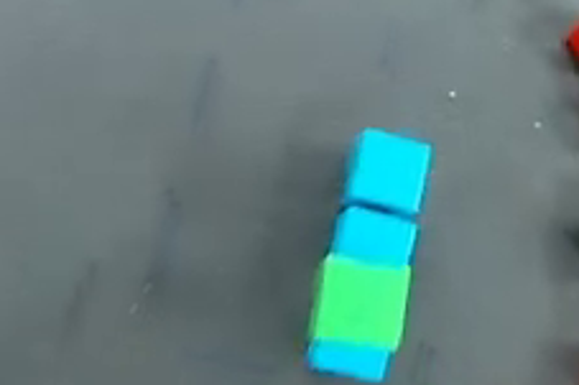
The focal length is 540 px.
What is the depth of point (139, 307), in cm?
24.1
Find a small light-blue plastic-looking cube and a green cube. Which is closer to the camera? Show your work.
Small light-blue plastic-looking cube: at (386, 161), depth ≈ 22.1 cm
Green cube: at (358, 309), depth ≈ 18.2 cm
Compare the depths: 18.2 < 22.1
Answer: green cube
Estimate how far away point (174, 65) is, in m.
0.26
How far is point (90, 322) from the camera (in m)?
0.24
